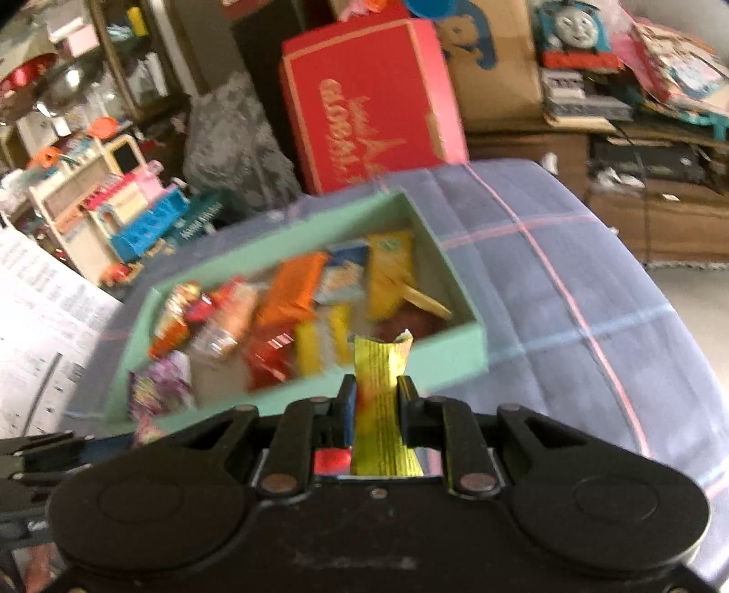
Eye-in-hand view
From the camera, how far is pixel (233,368)? [centimetres] Round it.
=> 33
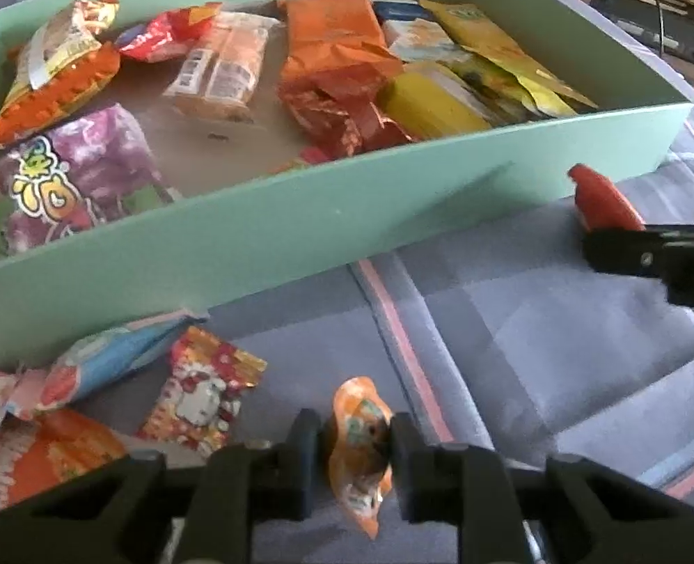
From the camera, how far is pixel (475,402)? [centimetres] Round it.
=> 19
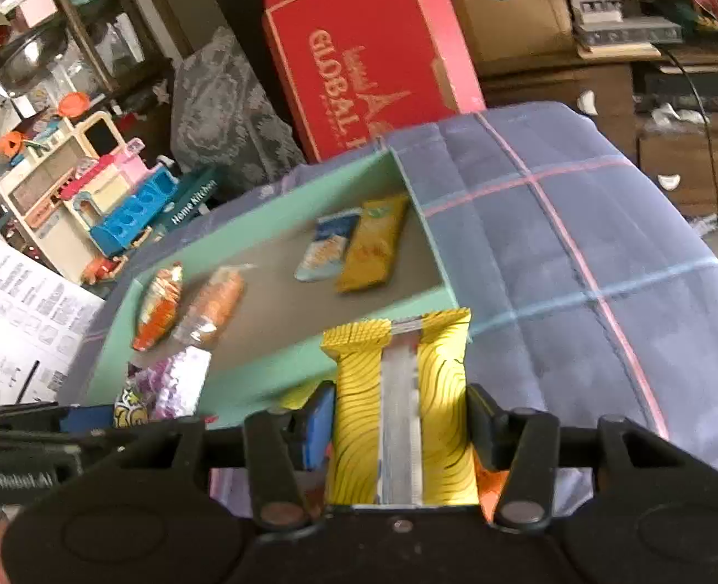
From the camera, how far is pixel (637,520)? [centimetres] Round it.
=> 4
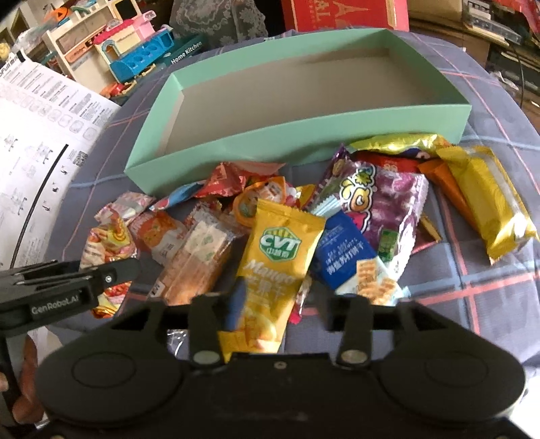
From the camera, how far is pixel (445,230)? [centimetres] Round it.
=> 19
